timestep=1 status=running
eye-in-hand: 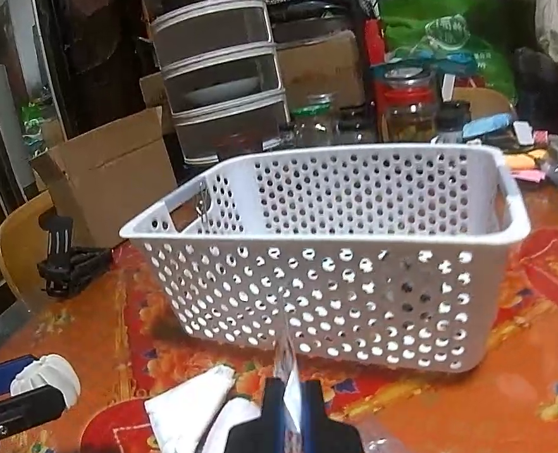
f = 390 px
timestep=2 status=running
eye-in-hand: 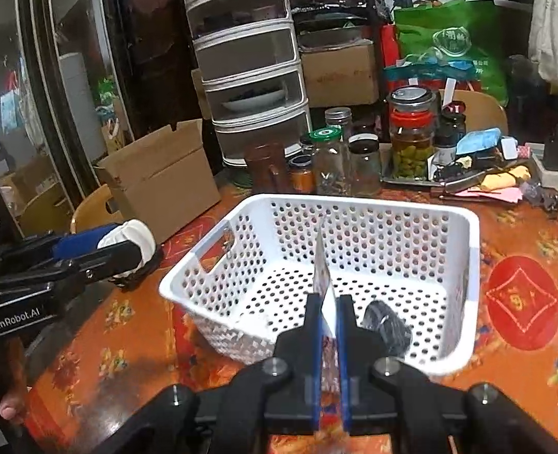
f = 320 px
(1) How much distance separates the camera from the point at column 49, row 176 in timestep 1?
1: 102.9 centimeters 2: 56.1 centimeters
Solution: 2
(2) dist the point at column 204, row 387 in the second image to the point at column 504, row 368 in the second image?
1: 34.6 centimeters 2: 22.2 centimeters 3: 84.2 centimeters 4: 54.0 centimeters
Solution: 1
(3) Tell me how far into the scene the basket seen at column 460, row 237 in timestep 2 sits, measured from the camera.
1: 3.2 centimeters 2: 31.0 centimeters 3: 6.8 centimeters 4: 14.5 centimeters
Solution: 2
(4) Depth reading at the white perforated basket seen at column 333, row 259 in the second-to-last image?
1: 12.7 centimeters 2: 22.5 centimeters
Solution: 2
